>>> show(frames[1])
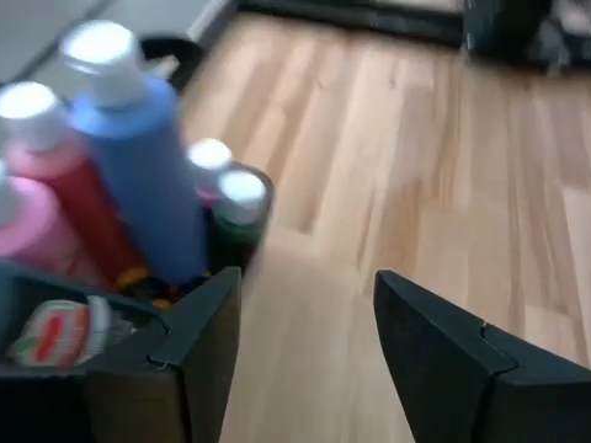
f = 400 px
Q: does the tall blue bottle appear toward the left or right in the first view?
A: Left
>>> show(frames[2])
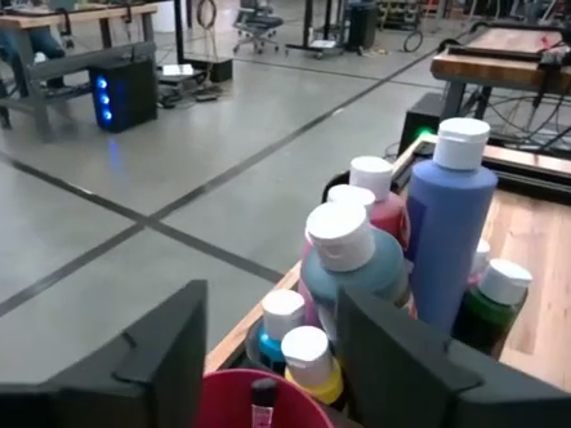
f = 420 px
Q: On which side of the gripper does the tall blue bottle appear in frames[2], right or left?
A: Right
